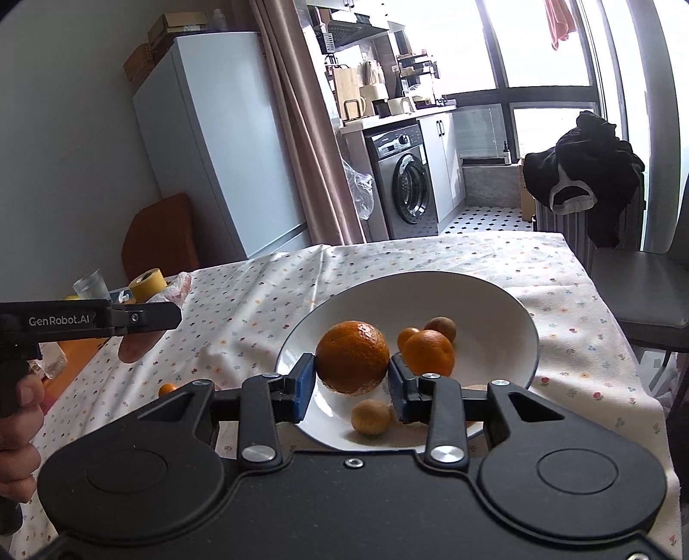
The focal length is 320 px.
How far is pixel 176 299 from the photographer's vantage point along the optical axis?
0.508 m

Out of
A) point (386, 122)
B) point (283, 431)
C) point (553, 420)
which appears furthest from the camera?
point (386, 122)

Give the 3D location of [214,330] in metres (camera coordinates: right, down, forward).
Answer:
(-0.186, 0.061, 0.396)

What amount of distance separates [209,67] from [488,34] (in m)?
2.179

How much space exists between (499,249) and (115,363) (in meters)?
0.585

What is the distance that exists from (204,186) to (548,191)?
1183mm

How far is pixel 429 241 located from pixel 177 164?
3.437ft

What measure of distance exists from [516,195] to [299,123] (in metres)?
1.920

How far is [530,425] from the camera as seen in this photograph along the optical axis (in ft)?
0.198

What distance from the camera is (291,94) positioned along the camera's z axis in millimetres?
1073

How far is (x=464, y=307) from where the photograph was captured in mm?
279

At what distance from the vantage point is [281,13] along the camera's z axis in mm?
928

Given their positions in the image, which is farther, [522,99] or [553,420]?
[522,99]

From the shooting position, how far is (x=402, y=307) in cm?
31.1

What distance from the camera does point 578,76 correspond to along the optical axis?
5.142 ft

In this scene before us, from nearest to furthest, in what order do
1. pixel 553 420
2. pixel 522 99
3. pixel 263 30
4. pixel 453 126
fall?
pixel 553 420 < pixel 263 30 < pixel 522 99 < pixel 453 126

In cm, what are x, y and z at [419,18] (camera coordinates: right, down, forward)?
(55.7, -227.5, 201.1)

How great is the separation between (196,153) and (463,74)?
229.8 centimetres

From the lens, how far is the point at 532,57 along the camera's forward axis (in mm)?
1700

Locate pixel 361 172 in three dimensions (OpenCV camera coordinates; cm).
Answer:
(3.8, -57.7, 158.8)

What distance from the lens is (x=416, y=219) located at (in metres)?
1.928

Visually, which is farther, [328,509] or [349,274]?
[349,274]

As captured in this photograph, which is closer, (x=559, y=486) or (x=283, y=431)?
(x=559, y=486)
